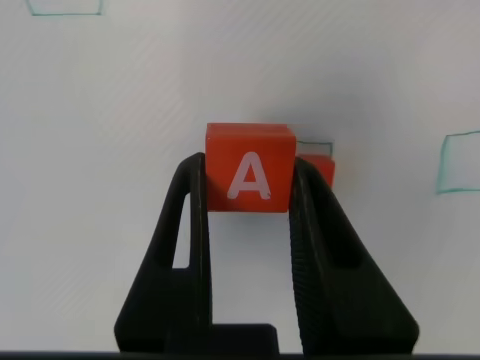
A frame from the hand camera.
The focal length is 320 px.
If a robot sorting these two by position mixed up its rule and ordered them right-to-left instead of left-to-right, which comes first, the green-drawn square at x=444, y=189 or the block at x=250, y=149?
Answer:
the green-drawn square
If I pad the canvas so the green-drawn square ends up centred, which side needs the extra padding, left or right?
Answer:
right
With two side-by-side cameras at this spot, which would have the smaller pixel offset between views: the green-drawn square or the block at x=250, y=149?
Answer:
the green-drawn square
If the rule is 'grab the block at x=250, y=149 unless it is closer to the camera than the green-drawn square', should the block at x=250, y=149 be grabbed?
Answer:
no
